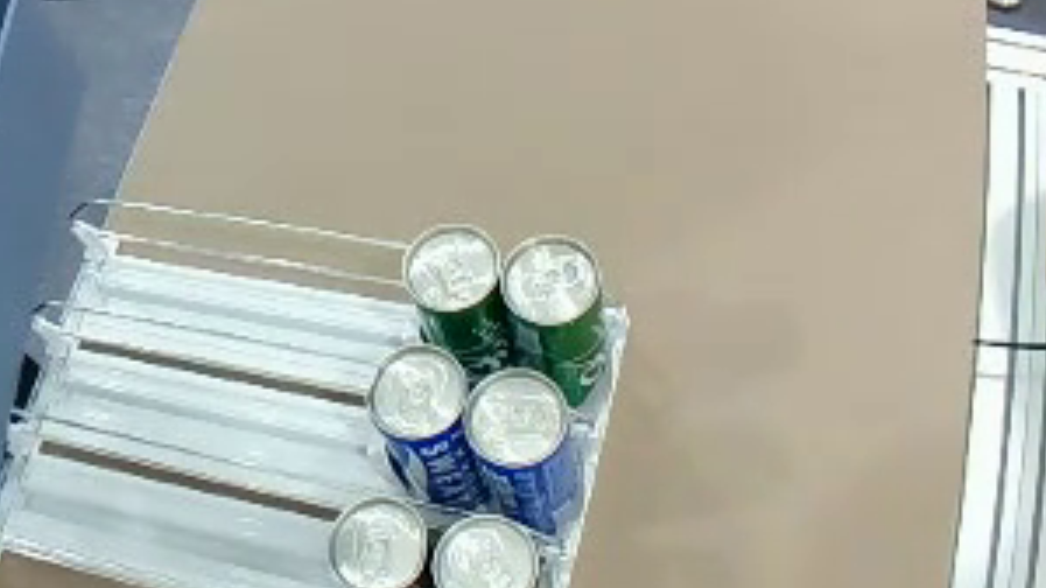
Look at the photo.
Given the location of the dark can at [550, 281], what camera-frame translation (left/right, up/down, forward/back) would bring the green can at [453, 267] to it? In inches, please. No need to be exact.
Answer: Right: 2 in / down: 0 in / back: 1 in.
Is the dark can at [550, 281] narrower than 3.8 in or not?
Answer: Yes.
